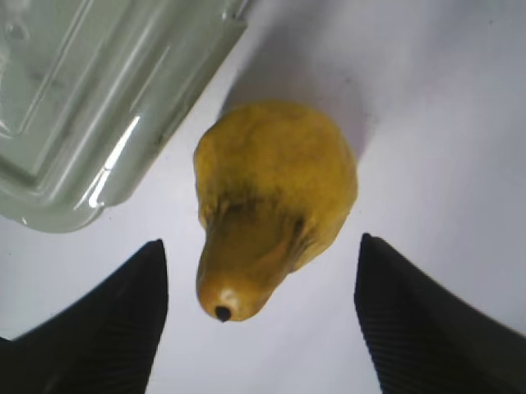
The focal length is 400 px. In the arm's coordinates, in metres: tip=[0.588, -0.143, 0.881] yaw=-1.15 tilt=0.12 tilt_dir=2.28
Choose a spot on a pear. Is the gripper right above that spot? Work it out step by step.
Pear: pixel (279, 180)
Going straight down, the gripper lands at: (261, 264)
Gap right in the picture: about 0.004 m
Gap up in the picture: about 0.017 m
Picture right, in the arm's axes = (cos(yaw), sin(yaw)) = (cos(-1.15), sin(-1.15)) = (0.408, -0.913)
Picture up, in the arm's axes = (-sin(yaw), cos(yaw)) = (0.913, 0.408)
Move = gap right * picture right + gap up * picture up = 0.004 * (0.408, -0.913) + 0.017 * (0.913, 0.408) = (0.017, 0.003) m
Target = tip + move = (0.588, -0.143) + (0.017, 0.003) = (0.605, -0.140) m
Length of the move = sqrt(0.017^2 + 0.003^2) = 0.017 m
Lined up (within 0.02 m)? 0.017 < 0.02, so yes
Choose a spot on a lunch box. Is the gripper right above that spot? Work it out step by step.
Lunch box: pixel (90, 106)
Going straight down, the gripper lands at: (261, 264)
Gap right in the picture: about -0.059 m
Gap up in the picture: about 0.040 m
Picture right, in the arm's axes = (cos(yaw), sin(yaw)) = (cos(-1.15), sin(-1.15)) = (0.408, -0.913)
Picture up, in the arm's axes = (-sin(yaw), cos(yaw)) = (0.913, 0.408)
Move = gap right * picture right + gap up * picture up = -0.059 * (0.408, -0.913) + 0.040 * (0.913, 0.408) = (0.012, 0.070) m
Target = tip + move = (0.588, -0.143) + (0.012, 0.070) = (0.600, -0.073) m
Length of the move = sqrt(0.012^2 + 0.070^2) = 0.071 m
Lined up (within 0.02 m)? 0.071 >= 0.02, so no
